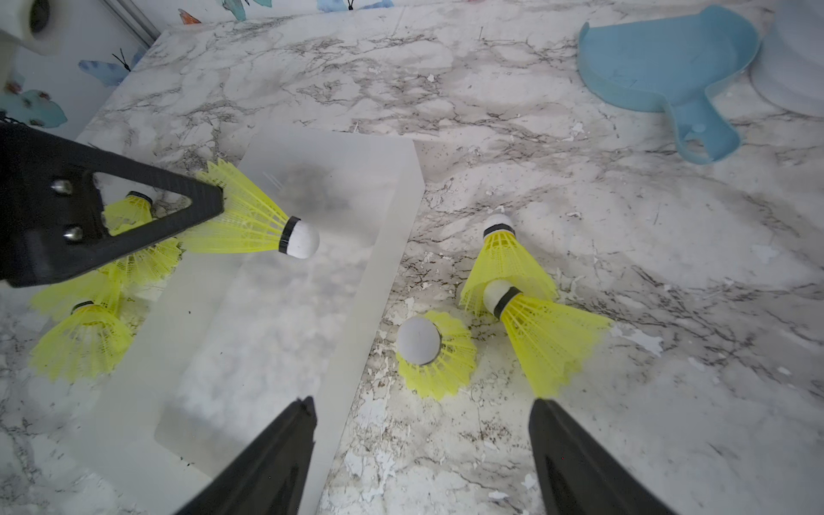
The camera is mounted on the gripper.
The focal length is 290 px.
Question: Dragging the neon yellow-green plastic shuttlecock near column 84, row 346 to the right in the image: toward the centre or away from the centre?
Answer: toward the centre

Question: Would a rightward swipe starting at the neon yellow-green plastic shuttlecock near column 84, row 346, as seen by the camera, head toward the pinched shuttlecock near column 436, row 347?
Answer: yes

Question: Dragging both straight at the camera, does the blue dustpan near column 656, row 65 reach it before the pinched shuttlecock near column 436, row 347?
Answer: no

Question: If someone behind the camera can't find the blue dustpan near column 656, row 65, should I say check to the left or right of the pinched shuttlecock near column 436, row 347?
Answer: right

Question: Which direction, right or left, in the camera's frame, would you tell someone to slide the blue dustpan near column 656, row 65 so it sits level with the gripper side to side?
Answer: left

